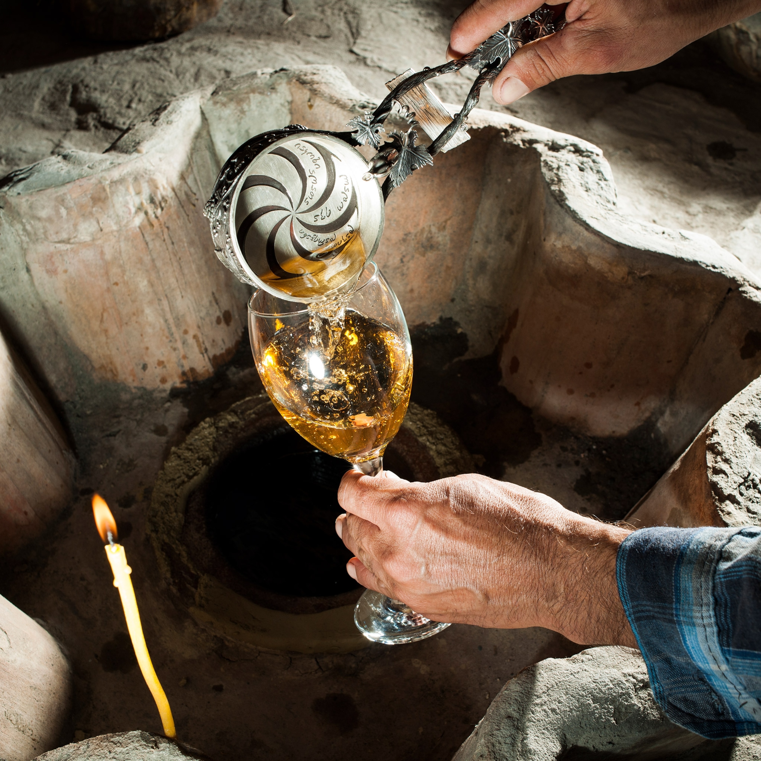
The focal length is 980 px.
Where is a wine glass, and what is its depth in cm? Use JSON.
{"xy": [342, 396], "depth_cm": 54.7}
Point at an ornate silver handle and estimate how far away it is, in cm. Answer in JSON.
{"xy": [430, 106], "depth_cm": 54.9}
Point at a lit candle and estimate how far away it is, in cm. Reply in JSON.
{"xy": [131, 608], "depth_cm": 45.5}
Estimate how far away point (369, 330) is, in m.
0.559
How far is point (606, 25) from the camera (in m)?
0.607
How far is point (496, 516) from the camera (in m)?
0.484
